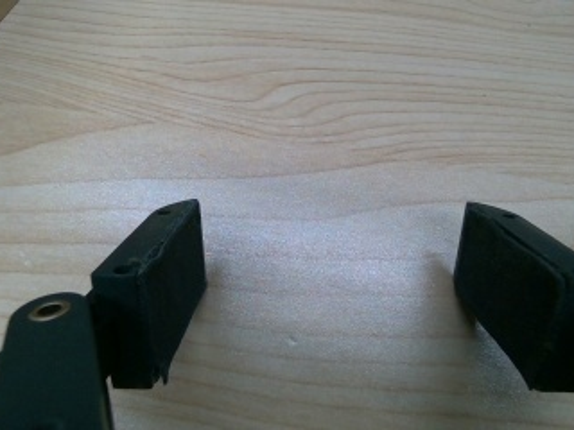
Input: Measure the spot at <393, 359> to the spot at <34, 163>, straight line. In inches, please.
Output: 4.8 in
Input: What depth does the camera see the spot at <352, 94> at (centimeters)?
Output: 13.7 cm
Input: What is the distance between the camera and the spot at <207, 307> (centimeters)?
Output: 10.2 cm
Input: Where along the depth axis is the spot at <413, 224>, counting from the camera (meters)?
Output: 0.112 m
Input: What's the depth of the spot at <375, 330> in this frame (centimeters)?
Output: 9.8 cm
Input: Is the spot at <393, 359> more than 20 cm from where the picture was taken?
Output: no
